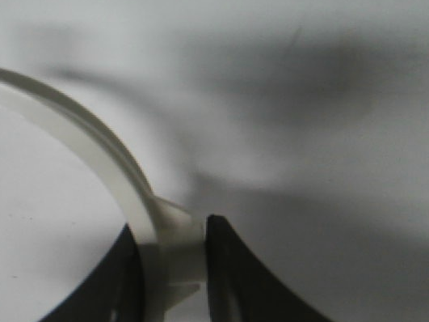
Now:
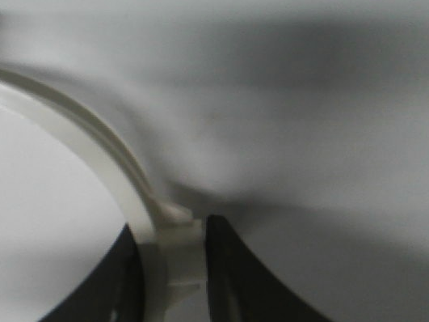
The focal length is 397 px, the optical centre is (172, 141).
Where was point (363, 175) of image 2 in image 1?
[216, 149]
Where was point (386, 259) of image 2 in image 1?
[236, 220]
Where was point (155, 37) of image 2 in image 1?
[50, 31]
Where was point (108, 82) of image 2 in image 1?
[12, 66]
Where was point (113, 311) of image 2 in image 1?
on the gripper
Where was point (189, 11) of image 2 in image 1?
[76, 11]
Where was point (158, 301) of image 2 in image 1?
on the gripper
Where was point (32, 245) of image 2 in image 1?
out of view
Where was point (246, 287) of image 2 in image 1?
on the gripper
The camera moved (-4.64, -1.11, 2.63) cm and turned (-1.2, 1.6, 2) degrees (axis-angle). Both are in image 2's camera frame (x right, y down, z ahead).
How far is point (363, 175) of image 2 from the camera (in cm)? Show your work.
Same point in image 1: (216, 149)
Lens distortion: small
Without the rotation = (216, 149) rotated by (1.2, -1.6, -2) degrees = (205, 139)
Shift in x = 205 - 363 = -158 px
Pixels from centre = 205 - 172 = 33 px
Depth = (focal length * move right - pixels from centre * move ahead) / shift = (397 * (-4.64) - 33 * 2.63) / (-158) = (-1842.08 - 86.79) / (-158) = -1928.87 / (-158) = 12.2 cm
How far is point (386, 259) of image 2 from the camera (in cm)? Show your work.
Same point in image 1: (236, 220)
Lens distortion: small
Without the rotation = (236, 220) rotated by (1.2, -1.6, -2) degrees = (227, 209)
Shift in x = 227 - 386 = -159 px
Pixels from centre = 227 - 172 = 55 px
Depth = (focal length * move right - pixels from centre * move ahead) / shift = (397 * (-4.64) - 55 * 2.63) / (-159) = (-1842.08 - 144.65) / (-159) = -1986.73 / (-159) = 12.5 cm
